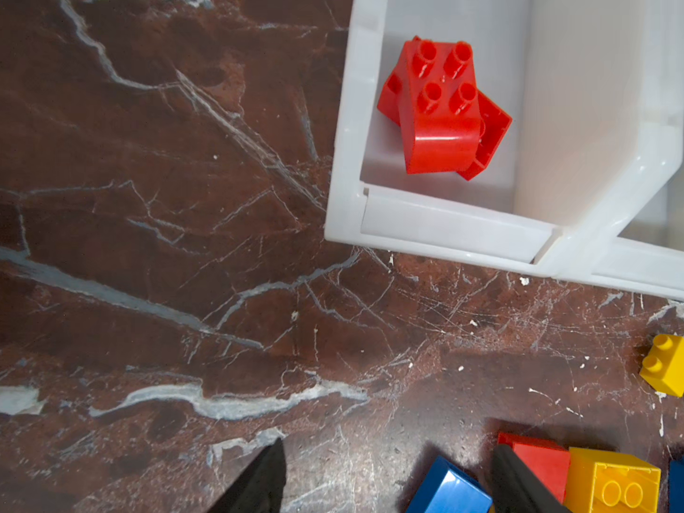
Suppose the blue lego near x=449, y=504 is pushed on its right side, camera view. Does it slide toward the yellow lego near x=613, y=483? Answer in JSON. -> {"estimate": "no"}
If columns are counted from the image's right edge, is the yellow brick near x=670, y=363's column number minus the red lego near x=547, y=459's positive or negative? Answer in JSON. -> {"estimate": "negative"}
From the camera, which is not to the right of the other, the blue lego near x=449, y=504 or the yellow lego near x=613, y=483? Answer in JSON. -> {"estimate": "the blue lego"}
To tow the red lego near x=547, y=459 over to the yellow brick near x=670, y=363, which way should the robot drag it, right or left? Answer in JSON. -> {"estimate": "right"}
